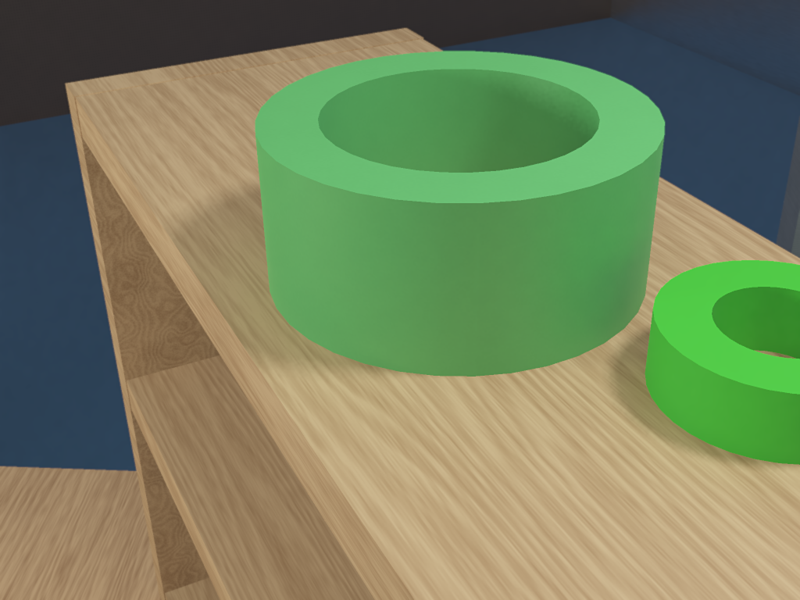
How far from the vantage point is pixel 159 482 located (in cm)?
55.7

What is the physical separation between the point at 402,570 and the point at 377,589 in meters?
0.016

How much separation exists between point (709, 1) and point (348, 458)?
11.828 feet

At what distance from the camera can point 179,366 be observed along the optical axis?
530mm

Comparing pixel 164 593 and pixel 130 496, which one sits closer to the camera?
pixel 164 593

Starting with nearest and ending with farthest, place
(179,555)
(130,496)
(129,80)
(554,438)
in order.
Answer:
(554,438) < (129,80) < (179,555) < (130,496)

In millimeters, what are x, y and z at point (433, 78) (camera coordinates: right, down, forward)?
(10, -67, 324)

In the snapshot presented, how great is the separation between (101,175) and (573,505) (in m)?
0.307

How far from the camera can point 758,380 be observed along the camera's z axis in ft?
0.762

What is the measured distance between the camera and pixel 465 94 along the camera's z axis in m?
0.327

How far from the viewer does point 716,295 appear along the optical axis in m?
0.263

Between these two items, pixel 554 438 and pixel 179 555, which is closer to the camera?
pixel 554 438

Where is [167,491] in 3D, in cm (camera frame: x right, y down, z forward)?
(-12.2, 10.0, 56.2)

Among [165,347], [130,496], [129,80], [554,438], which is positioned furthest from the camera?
[130,496]

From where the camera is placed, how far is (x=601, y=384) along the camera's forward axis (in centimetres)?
26.4

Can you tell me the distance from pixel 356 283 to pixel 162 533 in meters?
0.357

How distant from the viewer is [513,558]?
0.214m

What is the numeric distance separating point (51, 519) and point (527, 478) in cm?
51.2

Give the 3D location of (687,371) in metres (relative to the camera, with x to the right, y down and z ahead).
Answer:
(0.065, 0.016, 0.241)

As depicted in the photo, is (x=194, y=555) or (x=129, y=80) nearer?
(x=129, y=80)

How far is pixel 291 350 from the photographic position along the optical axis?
0.280 meters

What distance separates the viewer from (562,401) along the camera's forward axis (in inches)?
10.19

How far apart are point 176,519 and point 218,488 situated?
5.34 inches
